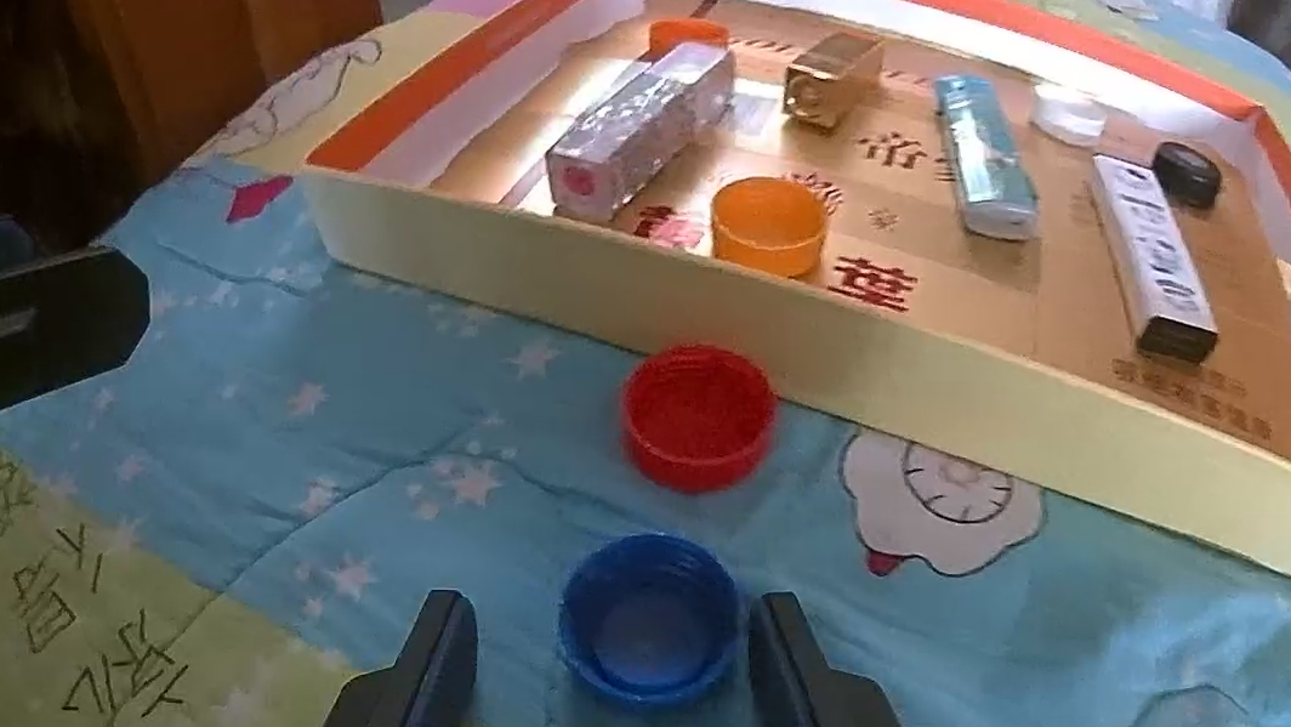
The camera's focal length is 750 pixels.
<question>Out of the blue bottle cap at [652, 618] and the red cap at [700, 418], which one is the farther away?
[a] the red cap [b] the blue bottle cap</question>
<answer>a</answer>
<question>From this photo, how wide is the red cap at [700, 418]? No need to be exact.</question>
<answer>3 centimeters.</answer>
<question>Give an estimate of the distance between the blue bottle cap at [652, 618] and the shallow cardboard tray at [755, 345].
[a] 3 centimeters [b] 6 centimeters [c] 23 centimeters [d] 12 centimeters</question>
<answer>b</answer>
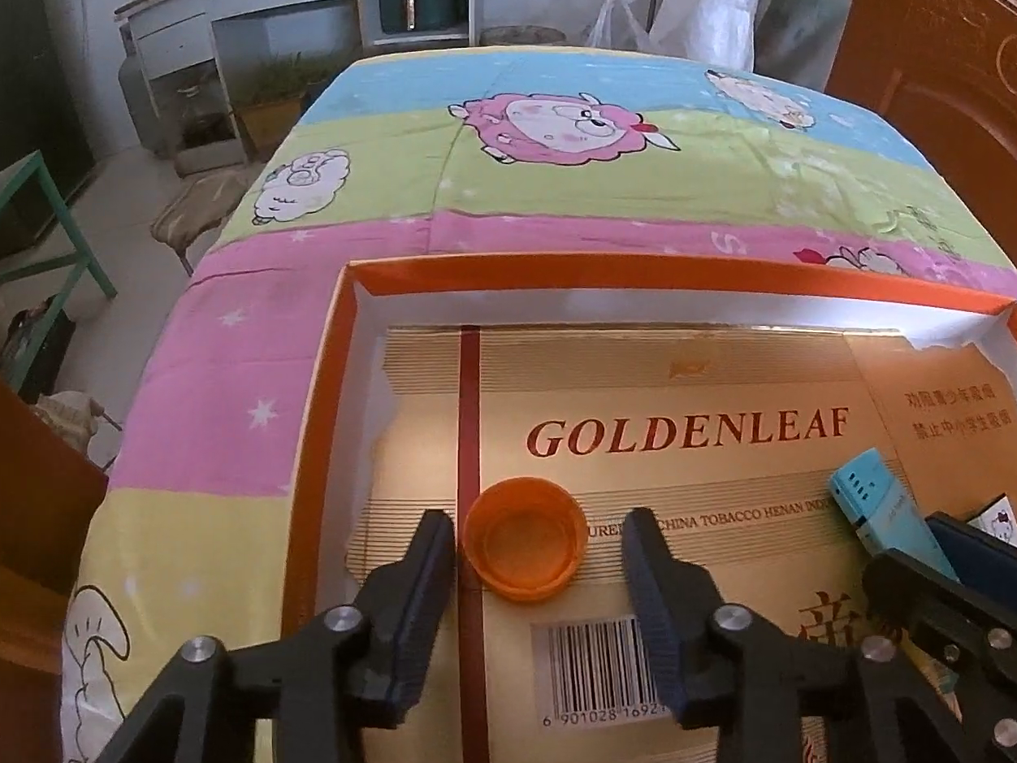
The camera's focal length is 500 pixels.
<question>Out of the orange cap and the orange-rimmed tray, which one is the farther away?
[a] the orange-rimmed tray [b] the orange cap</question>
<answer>a</answer>
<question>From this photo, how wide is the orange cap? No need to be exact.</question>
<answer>3 centimeters.</answer>
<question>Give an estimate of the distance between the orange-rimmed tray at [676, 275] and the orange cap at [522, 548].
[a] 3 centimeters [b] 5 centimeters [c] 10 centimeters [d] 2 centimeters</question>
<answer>c</answer>
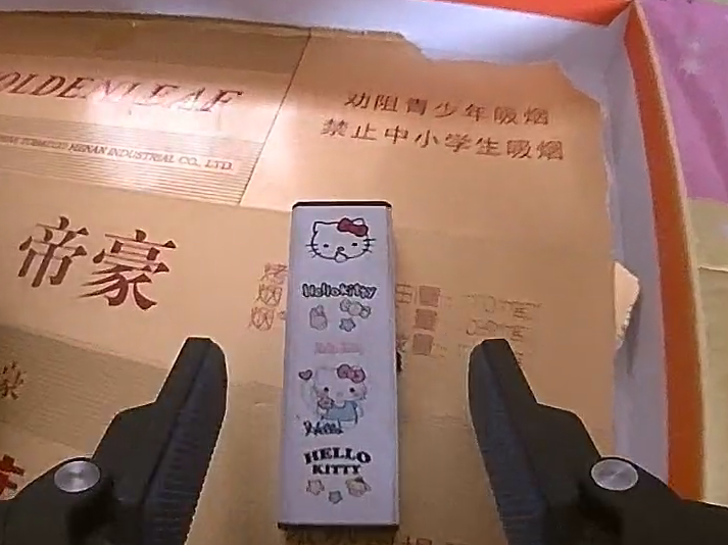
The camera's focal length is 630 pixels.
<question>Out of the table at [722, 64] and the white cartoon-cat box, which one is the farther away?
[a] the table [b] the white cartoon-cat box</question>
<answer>a</answer>
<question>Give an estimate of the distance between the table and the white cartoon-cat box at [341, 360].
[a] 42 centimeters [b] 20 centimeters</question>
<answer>b</answer>
